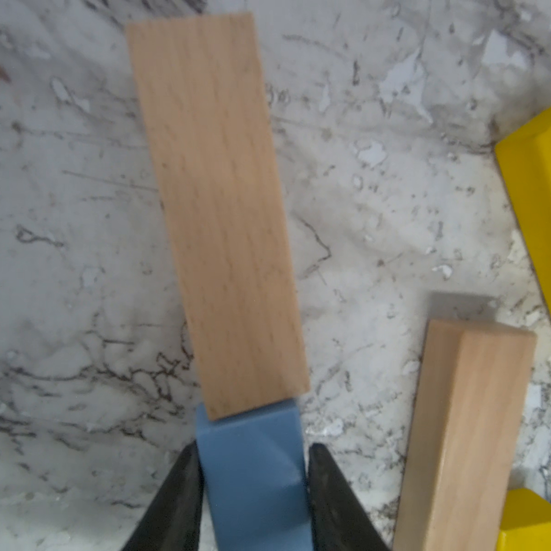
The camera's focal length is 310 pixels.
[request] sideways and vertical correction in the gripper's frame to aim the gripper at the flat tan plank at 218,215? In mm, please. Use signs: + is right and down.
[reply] (-7, -67)
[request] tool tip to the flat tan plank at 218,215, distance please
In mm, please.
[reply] 69
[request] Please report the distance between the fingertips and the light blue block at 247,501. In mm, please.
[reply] 13
